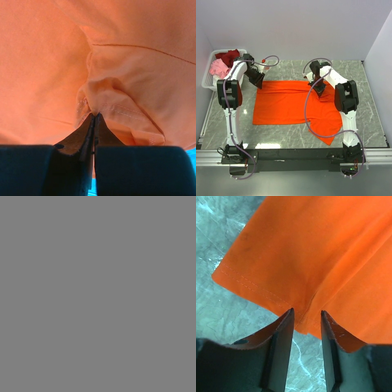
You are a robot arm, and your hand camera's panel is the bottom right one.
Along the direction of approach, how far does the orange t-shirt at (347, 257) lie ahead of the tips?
~5.6 cm
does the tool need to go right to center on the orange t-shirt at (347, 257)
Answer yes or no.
yes
